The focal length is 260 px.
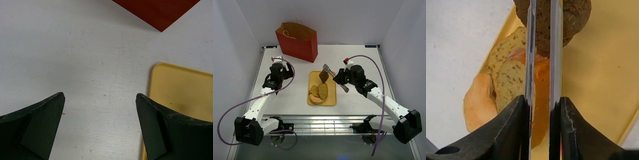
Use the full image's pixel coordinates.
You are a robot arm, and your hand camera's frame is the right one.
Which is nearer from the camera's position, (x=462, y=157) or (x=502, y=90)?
(x=462, y=157)

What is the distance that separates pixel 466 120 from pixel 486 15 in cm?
17.0

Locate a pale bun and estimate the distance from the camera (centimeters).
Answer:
(476, 104), 34.9 centimeters

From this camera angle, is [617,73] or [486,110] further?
[486,110]

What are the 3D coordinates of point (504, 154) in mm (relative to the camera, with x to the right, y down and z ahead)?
(-9, 25, 92)

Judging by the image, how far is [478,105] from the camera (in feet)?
1.140

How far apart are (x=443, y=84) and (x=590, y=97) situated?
25.0 centimetres

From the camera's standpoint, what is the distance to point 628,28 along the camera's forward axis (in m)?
0.306

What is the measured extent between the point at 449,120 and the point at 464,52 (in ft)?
0.365

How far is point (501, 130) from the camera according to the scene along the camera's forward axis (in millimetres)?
97

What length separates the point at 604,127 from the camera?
12.05 inches

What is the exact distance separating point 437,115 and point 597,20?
29.4cm

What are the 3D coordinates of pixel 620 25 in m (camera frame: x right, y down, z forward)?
(0.107, -0.066, 0.311)

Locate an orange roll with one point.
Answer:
(540,87)

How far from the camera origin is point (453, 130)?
42.1 cm

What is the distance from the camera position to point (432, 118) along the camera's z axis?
1.466ft

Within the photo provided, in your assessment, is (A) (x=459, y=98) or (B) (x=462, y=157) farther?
(A) (x=459, y=98)

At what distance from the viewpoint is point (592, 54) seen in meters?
0.324

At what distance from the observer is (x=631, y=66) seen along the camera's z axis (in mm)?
299
